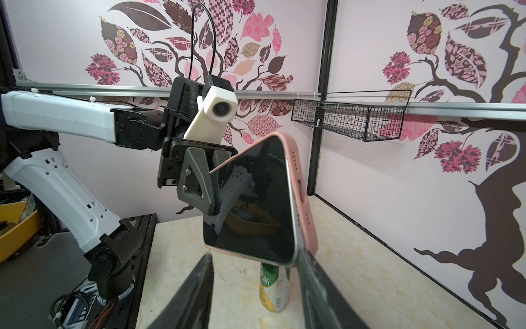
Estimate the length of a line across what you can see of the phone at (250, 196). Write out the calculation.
Actual size ≈ 7.6 cm
Edge pixels: (241, 152), (265, 262)
Size in the image = √((265 − 241)² + (262 − 152)²) = 113 px
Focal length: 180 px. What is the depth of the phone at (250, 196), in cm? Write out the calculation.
Depth = focal length × actual size / size in the image = 180 × 7.6 / 113 = 12.1 cm
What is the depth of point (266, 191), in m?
0.115
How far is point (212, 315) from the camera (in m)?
0.388
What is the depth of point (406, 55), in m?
0.552
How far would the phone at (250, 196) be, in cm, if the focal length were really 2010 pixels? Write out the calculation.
Depth = focal length × actual size / size in the image = 2010 × 7.6 / 113 = 135.2 cm
